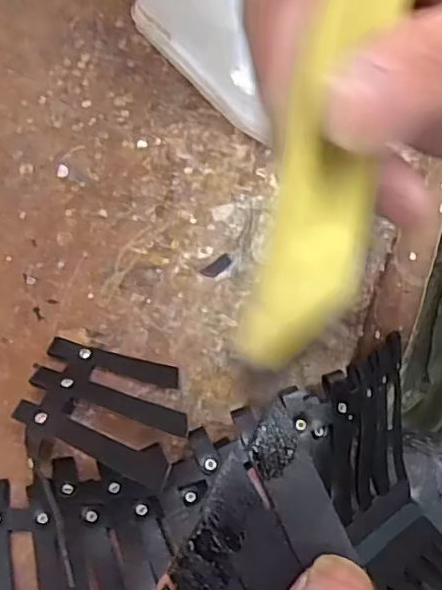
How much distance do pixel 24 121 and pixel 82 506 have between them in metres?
0.274

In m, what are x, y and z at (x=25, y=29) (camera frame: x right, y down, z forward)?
(-0.139, -0.186, 0.505)

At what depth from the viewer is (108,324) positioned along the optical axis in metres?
0.394

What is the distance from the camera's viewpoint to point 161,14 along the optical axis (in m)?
0.458

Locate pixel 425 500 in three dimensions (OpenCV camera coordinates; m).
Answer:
(0.156, 0.157, 0.437)

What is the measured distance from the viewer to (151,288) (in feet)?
1.321

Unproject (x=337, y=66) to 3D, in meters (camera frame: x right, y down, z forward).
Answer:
(0.025, -0.046, 0.138)

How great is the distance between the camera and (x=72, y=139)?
1.501 feet

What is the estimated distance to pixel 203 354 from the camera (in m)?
0.380

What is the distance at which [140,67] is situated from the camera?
480 millimetres

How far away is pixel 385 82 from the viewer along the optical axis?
5.38 inches

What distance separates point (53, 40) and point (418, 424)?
565 mm

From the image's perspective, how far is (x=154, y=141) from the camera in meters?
0.450

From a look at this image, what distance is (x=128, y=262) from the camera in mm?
412
